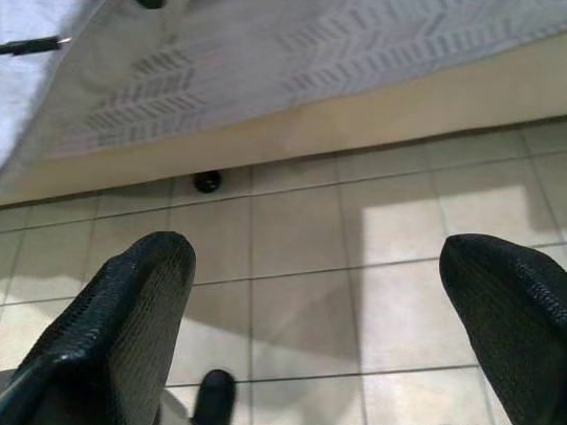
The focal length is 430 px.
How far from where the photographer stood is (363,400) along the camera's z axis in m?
0.655

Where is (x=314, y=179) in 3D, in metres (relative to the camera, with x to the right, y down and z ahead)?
(0.063, -0.066, 0.857)

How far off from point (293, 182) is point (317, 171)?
0.052m

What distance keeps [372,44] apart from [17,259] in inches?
33.23

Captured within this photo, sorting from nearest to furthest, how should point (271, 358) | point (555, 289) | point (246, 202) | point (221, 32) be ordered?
point (555, 289) → point (221, 32) → point (271, 358) → point (246, 202)

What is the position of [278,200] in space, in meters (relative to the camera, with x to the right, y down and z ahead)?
(-0.010, -0.024, 0.855)

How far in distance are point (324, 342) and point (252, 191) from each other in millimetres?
339

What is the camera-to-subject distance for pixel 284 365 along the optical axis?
0.707m

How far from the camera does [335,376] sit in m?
0.681

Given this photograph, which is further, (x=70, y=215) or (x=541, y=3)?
(x=70, y=215)

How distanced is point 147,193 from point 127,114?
0.342 metres

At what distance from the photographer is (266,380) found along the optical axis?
70.3 centimetres

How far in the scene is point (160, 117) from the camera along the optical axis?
62.0cm

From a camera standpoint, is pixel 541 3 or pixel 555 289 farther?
pixel 541 3

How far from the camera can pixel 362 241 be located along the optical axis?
0.777 m

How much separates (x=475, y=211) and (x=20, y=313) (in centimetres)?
90.4

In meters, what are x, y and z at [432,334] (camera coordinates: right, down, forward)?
(0.238, 0.196, 0.676)

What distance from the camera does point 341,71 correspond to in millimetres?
609

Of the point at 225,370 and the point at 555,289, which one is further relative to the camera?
the point at 225,370

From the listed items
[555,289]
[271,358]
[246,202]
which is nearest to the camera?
[555,289]

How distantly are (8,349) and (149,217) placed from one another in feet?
1.202

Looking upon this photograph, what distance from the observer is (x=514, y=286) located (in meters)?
0.072

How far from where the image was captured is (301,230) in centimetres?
81.4
